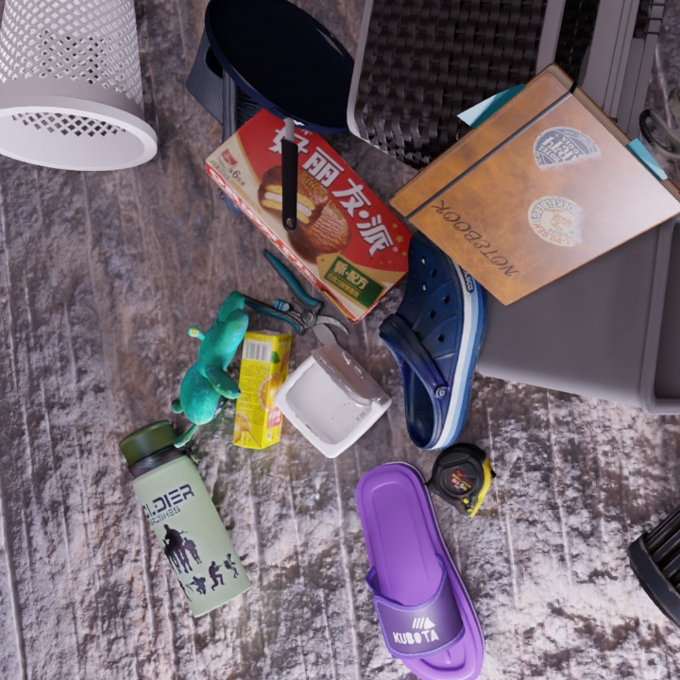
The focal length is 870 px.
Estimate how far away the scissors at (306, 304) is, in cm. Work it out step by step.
Edge pixels: (264, 251), (348, 334)
Actual span parallel to the image plane: about 14.2 cm
Span in the image = sqrt((348 - 264)^2 + (334 - 251)^2) = 118 px
Depth = focal length * actual span / span in the image = 870 * 14.2 / 118 = 104.7 cm
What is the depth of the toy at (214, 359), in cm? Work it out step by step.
Edge pixels: (236, 292), (177, 447)
Actual span parallel to the image plane: about 19.4 cm
Span in the image = sqrt((236 - 177)^2 + (447 - 292)^2) = 166 px
Depth = focal length * actual span / span in the image = 870 * 19.4 / 166 = 101.7 cm
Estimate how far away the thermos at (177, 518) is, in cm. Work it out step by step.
Edge pixels: (140, 427), (224, 604)
Actual span parallel to the image plane: about 23.5 cm
Span in the image = sqrt((224 - 140)^2 + (604 - 427)^2) = 196 px
Depth = focal length * actual span / span in the image = 870 * 23.5 / 196 = 104.3 cm
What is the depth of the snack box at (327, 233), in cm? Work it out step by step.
Edge pixels: (238, 129), (391, 288)
Actual span parallel to the image plane: about 24.3 cm
Span in the image = sqrt((391 - 238)^2 + (288 - 129)^2) = 221 px
Depth = focal length * actual span / span in the image = 870 * 24.3 / 221 = 95.7 cm
